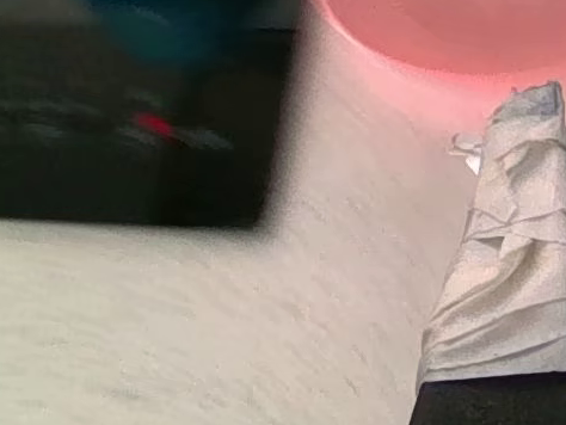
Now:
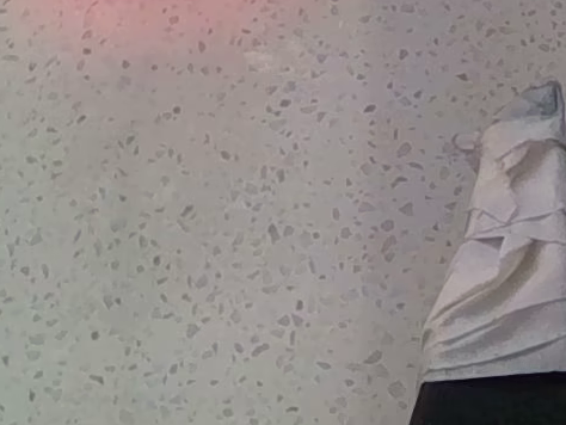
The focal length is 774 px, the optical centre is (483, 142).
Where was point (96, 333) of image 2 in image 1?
[361, 348]
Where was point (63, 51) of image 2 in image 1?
[390, 112]
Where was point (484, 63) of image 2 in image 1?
out of view
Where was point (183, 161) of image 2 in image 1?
[460, 233]
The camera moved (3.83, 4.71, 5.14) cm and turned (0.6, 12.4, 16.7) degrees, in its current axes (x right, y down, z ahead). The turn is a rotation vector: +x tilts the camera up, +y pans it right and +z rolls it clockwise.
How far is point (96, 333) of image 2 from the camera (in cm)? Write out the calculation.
Same point in image 1: (361, 348)
Lens distortion: small
With the camera's turn undone = (361, 348) rotated by (-0.6, -12.4, -16.7) degrees = (253, 420)
Shift in x = 253 - 96 = 157 px
Pixels from centre = 253 - 483 = -230 px
Depth = (focal length * move right - pixels from centre * move ahead) / shift = (774 * 3.83 - (-230) * 5.14) / 157 = (2964.42 - (-1182.2)) / 157 = 4146.62 / 157 = 26.4 cm
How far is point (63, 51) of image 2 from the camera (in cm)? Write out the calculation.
Same point in image 1: (390, 112)
Lens distortion: small
With the camera's turn undone = (390, 112) rotated by (-0.6, -12.4, -16.7) degrees = (211, 173)
Shift in x = 211 - 63 = 148 px
Pixels from centre = 211 - 483 = -272 px
Depth = (focal length * move right - pixels from centre * move ahead) / shift = (774 * 3.83 - (-272) * 5.14) / 148 = (2964.42 - (-1398.08)) / 148 = 4362.5 / 148 = 29.5 cm
